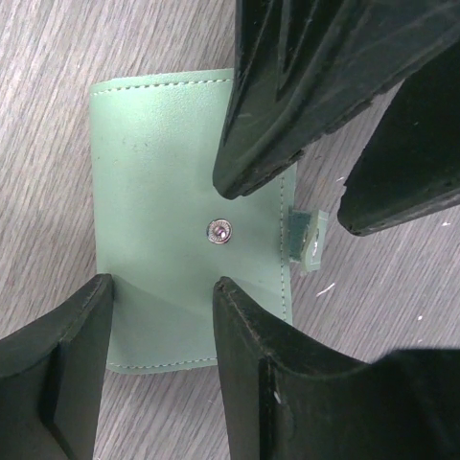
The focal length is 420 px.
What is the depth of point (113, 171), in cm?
14.1
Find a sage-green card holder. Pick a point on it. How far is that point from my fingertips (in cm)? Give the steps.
Where the fingertips would meet: at (160, 285), depth ≈ 14.9 cm
Sage-green card holder: at (157, 112), depth ≈ 13.7 cm
Ahead = object depth − fingertip depth = 13.7 − 14.9 = -1.2 cm
Right of the fingertips ≈ -0.1 cm
Down from the fingertips ≈ -5.9 cm
Straight-line distance = √(ahead² + right² + down²) = √((-1.2)² + (-0.1)² + (-5.9)²) = 6.0 cm
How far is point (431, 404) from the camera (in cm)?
3.2
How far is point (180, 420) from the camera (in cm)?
18.8
